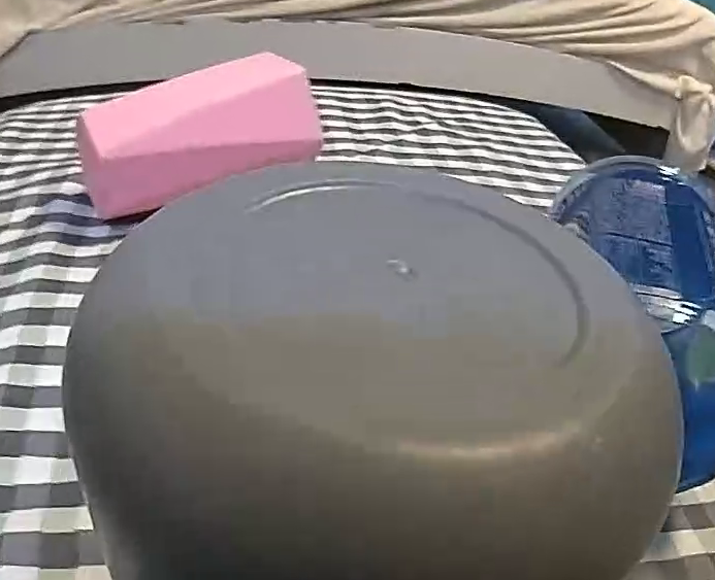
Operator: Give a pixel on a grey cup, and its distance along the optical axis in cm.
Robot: x=370, y=445, 5.2 centimetres
